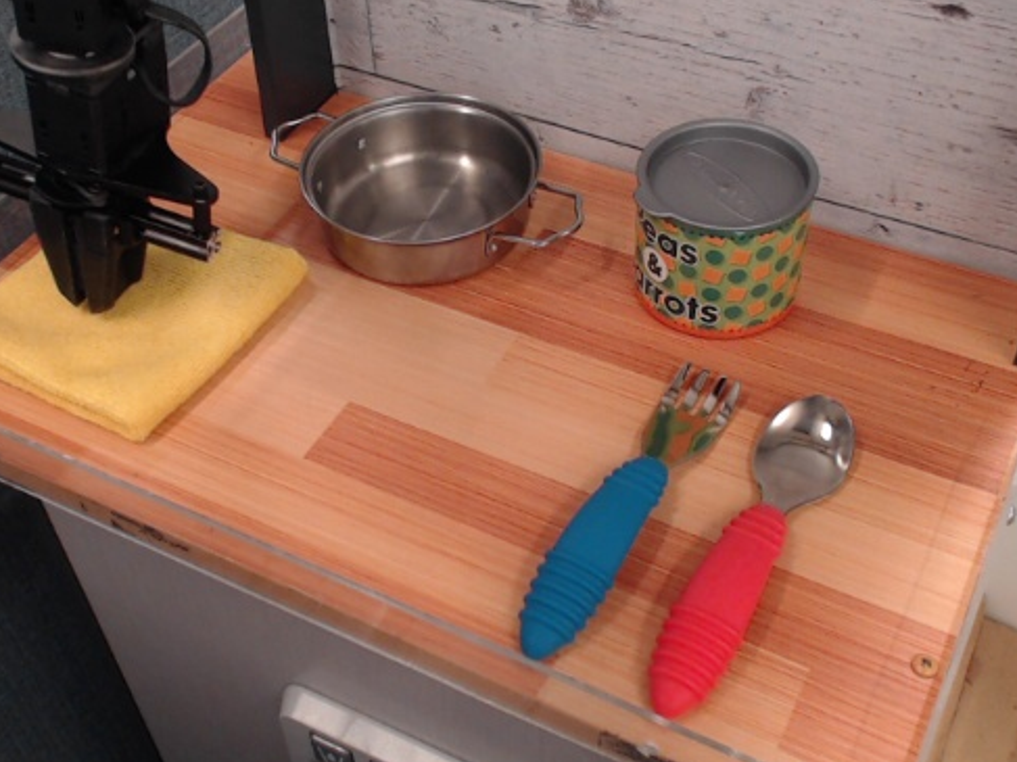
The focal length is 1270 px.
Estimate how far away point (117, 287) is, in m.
0.49
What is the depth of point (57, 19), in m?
0.41
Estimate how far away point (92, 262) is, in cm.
47.9
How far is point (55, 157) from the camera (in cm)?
45.4
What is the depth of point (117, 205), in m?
0.47
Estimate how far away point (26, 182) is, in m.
0.47
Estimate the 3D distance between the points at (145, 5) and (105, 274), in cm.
10.5
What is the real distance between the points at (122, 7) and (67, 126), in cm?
5.0
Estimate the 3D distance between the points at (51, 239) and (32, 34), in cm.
8.7
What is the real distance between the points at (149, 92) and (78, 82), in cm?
4.5
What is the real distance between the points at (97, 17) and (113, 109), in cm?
3.9
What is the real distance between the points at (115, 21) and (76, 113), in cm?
3.5
